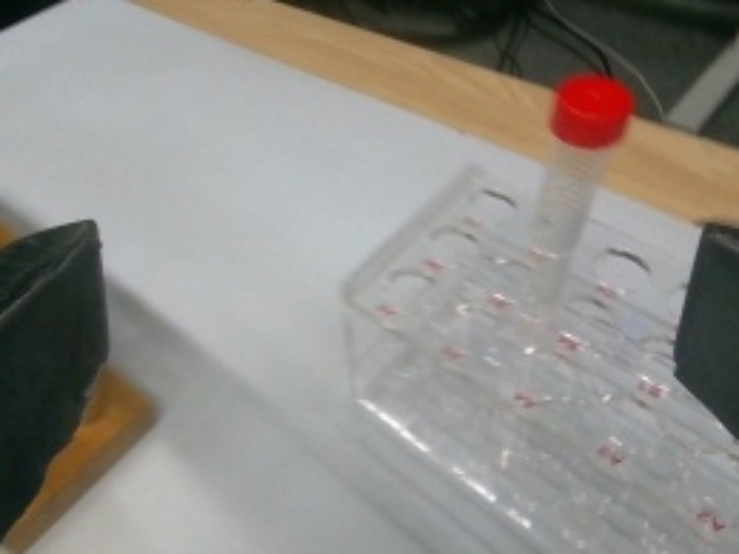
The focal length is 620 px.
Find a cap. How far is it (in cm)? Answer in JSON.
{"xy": [594, 101], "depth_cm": 17.0}
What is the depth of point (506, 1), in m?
1.612
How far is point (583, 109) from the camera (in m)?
0.168
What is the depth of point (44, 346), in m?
0.072
